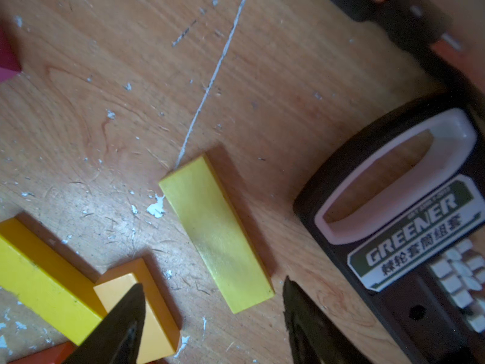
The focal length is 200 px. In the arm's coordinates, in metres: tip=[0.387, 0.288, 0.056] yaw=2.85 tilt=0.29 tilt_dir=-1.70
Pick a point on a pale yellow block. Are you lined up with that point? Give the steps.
Pale yellow block: pixel (213, 232)
Spot straight below the gripper: (218, 264)
Gap right in the image ≈ -0.002 m
Gap up in the image ≈ 0.018 m
Image right, in the arm's axes = (cos(yaw), sin(yaw)) = (cos(2.85), sin(2.85)) = (-0.958, 0.287)
Image up, in the arm's axes = (-sin(yaw), cos(yaw)) = (-0.287, -0.958)
Move = gap right × image right + gap up × image up = -0.002 × (-0.958, 0.287) + 0.018 × (-0.287, -0.958) = (-0.003, -0.018) m
Goal = tip + move = (0.387, 0.288) + (-0.003, -0.018) = (0.384, 0.270) m
Distance to move = √((-0.003)² + (-0.018)²) = 0.018 m
Lined up (within 0.02 m)? 0.018 < 0.02, so yes
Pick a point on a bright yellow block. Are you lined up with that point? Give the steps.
Bright yellow block: pixel (33, 276)
Spot straight below the gripper: (218, 264)
Gap right in the image ≈ -0.115 m
Gap up in the image ≈ -0.014 m
Image right, in the arm's axes = (cos(yaw), sin(yaw)) = (cos(2.85), sin(2.85)) = (-0.958, 0.287)
Image up, in the arm's axes = (-sin(yaw), cos(yaw)) = (-0.287, -0.958)
Move = gap right × image right + gap up × image up = -0.115 × (-0.958, 0.287) + (-0.014) × (-0.287, -0.958) = (0.114, -0.020) m
Goal = tip + move = (0.387, 0.288) + (0.114, -0.020) = (0.501, 0.268) m
Distance to move = √(0.114² + (-0.020)²) = 0.116 m
Lined up (within 0.02 m)? 0.116 ≥ 0.02, so no
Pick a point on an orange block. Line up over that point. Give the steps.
Orange block: pixel (157, 317)
Spot straight below the gripper: (218, 264)
Gap right in the image ≈ -0.037 m
Gap up in the image ≈ -0.036 m
Image right, in the arm's axes = (cos(yaw), sin(yaw)) = (cos(2.85), sin(2.85)) = (-0.958, 0.287)
Image up, in the arm's axes = (-sin(yaw), cos(yaw)) = (-0.287, -0.958)
Move = gap right × image right + gap up × image up = -0.037 × (-0.958, 0.287) + (-0.036) × (-0.287, -0.958) = (0.046, 0.024) m
Goal = tip + move = (0.387, 0.288) + (0.046, 0.024) = (0.433, 0.312) m
Distance to move = √(0.046² + 0.024²) = 0.052 m
Lined up to begin with (within 0.02 m)? 0.052 ≥ 0.02, so no
